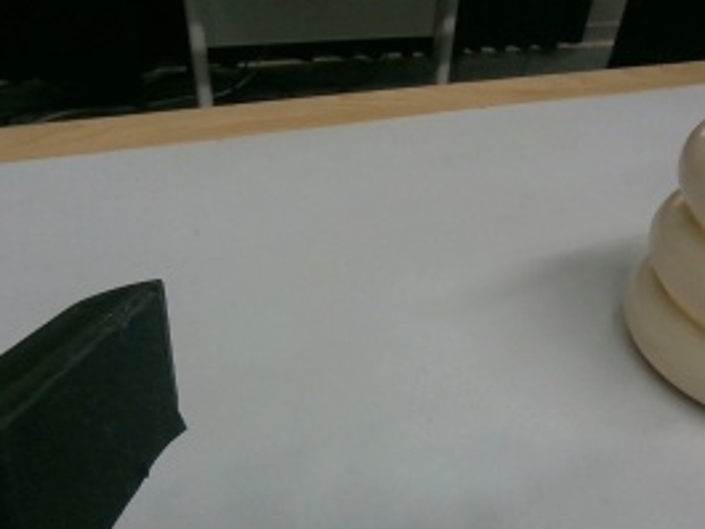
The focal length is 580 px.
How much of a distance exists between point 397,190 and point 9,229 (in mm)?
202

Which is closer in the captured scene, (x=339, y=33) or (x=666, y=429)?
(x=666, y=429)

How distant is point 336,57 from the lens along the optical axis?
2188 millimetres

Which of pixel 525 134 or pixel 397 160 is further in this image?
pixel 525 134

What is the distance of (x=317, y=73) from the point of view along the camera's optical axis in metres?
2.175

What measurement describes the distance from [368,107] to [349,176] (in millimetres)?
154

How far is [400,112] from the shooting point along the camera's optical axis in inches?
18.93

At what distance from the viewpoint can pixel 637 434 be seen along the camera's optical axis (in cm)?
20.7

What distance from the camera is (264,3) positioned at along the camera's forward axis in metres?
1.659

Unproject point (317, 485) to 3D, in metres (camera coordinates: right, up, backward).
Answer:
(-0.011, -0.073, -0.191)

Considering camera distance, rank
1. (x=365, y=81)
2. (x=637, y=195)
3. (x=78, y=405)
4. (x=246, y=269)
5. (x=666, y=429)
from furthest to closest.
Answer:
(x=365, y=81) > (x=637, y=195) > (x=246, y=269) > (x=666, y=429) > (x=78, y=405)

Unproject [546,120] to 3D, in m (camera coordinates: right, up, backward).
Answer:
(0.148, 0.109, -0.432)

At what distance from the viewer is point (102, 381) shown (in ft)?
0.240

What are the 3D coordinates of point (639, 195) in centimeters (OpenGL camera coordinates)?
(18.0, 4.3, -34.8)

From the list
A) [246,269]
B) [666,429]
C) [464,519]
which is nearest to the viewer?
[464,519]

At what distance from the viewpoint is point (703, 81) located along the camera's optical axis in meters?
0.575

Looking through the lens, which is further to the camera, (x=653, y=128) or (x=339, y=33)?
(x=339, y=33)

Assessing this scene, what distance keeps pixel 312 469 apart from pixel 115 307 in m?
0.133

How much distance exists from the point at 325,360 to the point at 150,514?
0.084 meters

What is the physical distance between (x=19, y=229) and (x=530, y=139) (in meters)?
0.318

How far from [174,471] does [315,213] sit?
6.40 inches

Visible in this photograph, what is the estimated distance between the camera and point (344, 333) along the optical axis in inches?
9.73

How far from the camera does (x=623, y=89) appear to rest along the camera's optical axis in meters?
0.552
